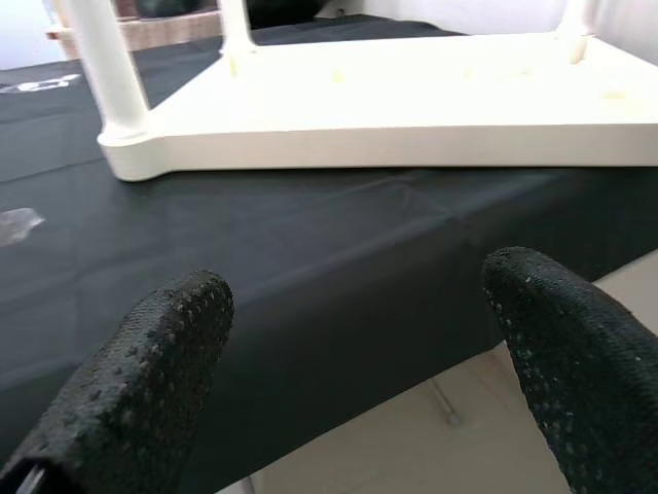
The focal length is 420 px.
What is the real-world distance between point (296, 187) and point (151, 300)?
255 mm

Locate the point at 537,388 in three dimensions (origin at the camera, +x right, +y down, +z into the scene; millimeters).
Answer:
(39, 27, 80)

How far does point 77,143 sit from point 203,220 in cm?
25.0

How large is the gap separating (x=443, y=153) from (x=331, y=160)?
85 mm

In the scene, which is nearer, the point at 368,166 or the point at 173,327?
the point at 173,327

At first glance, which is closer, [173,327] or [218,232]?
[173,327]

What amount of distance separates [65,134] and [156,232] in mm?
282

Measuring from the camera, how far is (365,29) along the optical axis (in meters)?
0.833

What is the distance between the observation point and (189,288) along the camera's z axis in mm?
82

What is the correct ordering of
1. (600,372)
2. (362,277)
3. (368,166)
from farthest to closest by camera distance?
(368,166) → (362,277) → (600,372)

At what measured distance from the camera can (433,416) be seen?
895mm

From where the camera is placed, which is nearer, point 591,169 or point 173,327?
point 173,327

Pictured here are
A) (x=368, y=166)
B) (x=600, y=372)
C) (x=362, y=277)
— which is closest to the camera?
(x=600, y=372)

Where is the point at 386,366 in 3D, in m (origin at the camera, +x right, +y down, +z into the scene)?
(0.032, 0.074, 0.252)

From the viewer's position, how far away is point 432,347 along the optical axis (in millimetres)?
262

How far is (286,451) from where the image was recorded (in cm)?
24.2

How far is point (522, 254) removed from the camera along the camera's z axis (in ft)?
0.306

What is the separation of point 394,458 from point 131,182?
0.741 meters

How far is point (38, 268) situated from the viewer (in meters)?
0.269

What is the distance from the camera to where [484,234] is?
0.262 m

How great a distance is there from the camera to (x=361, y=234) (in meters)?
0.269

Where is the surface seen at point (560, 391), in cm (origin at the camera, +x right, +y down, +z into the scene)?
(4.0, 2.6, 7.3)

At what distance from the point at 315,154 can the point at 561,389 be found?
27.6cm
